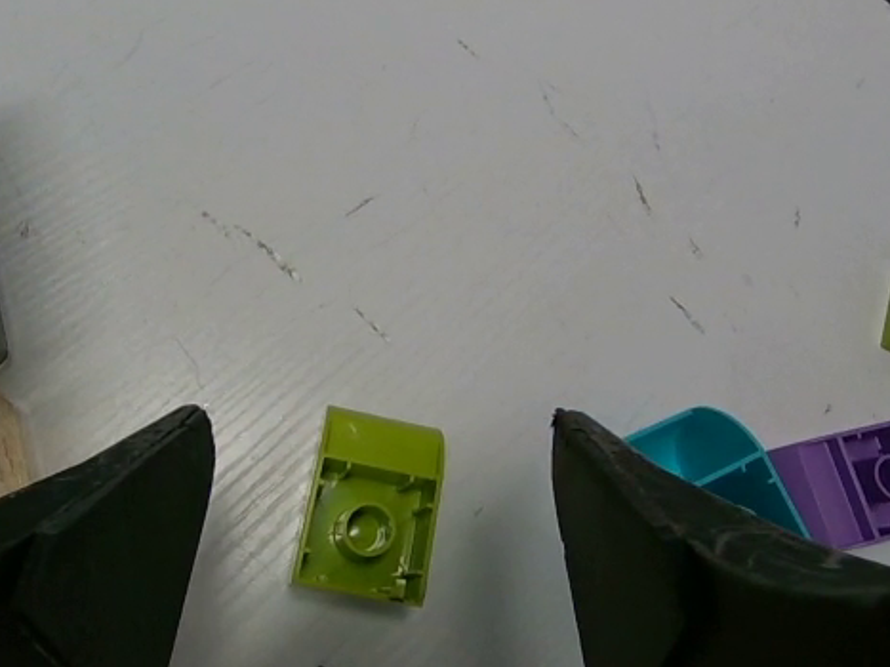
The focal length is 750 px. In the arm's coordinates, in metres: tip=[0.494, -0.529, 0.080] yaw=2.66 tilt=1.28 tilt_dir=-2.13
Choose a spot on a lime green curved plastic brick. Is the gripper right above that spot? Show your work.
Lime green curved plastic brick: pixel (376, 486)
Where the gripper would land: (351, 469)
Offset right in the picture ~ 0.007 m
Offset up in the picture ~ -0.003 m
Picture right, in the arm's axes = (cos(yaw), sin(yaw)) = (cos(2.66), sin(2.66)) = (-0.886, 0.463)
Picture up, in the arm's axes = (-sin(yaw), cos(yaw)) = (-0.463, -0.886)
Move = offset right * picture right + offset up * picture up = 0.007 * (-0.886, 0.463) + (-0.003) * (-0.463, -0.886) = (-0.005, 0.006) m
Target = tip + move = (0.494, -0.529) + (-0.005, 0.006) = (0.489, -0.523) m
Distance to move = sqrt((-0.005)**2 + 0.006**2) = 0.008 m
Lined up (within 0.02 m)? 0.008 < 0.02, so yes
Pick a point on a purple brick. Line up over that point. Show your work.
Purple brick: pixel (875, 483)
Where the gripper would land: (351, 469)
Offset right in the picture ~ 0.150 m
Offset up in the picture ~ 0.002 m
Picture right, in the arm's axes = (cos(yaw), sin(yaw)) = (cos(2.66), sin(2.66)) = (-0.886, 0.463)
Picture up, in the arm's axes = (-sin(yaw), cos(yaw)) = (-0.463, -0.886)
Move = offset right * picture right + offset up * picture up = 0.150 * (-0.886, 0.463) + 0.002 * (-0.463, -0.886) = (-0.134, 0.068) m
Target = tip + move = (0.494, -0.529) + (-0.134, 0.068) = (0.360, -0.461) m
Distance to move = sqrt((-0.134)**2 + 0.068**2) = 0.150 m
Already lined up (within 0.02 m)? 0.150 >= 0.02, so no
